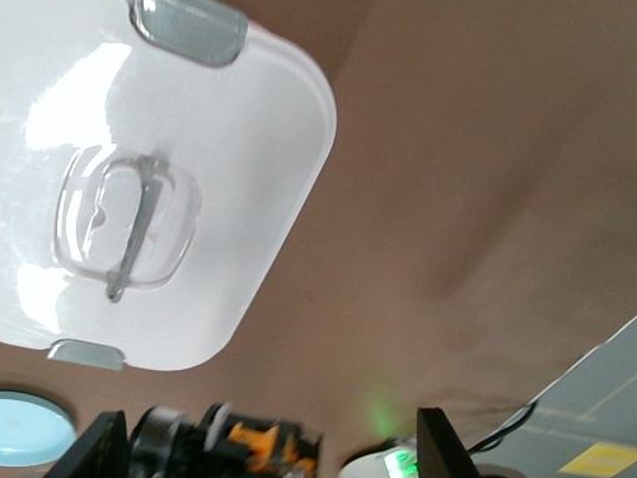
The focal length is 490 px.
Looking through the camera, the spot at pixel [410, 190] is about 0.577 metres away.
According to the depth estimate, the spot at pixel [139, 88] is 0.303 metres from the camera.
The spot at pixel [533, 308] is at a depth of 0.740 metres.
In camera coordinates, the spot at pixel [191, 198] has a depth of 0.360 metres.
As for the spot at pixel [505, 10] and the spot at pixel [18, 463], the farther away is the spot at pixel [18, 463].
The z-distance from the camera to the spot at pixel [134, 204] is 0.355 metres.
